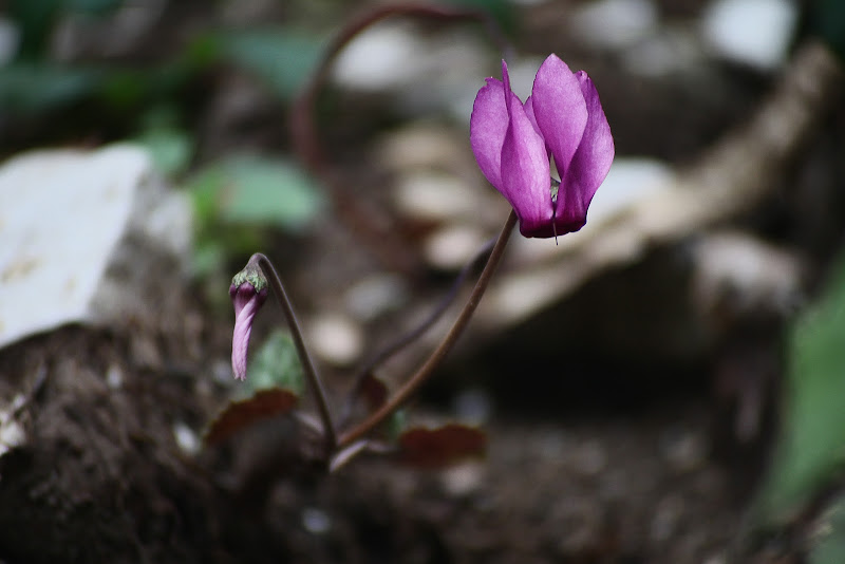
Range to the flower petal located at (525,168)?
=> 129 millimeters
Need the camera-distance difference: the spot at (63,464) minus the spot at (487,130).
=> 24 millimeters
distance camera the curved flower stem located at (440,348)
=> 148 millimeters
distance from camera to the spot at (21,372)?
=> 160 millimeters
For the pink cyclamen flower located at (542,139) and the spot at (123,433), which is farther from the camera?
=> the spot at (123,433)
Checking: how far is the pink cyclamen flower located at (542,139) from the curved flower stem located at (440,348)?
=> 34 millimeters
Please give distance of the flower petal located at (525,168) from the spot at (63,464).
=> 80 millimeters
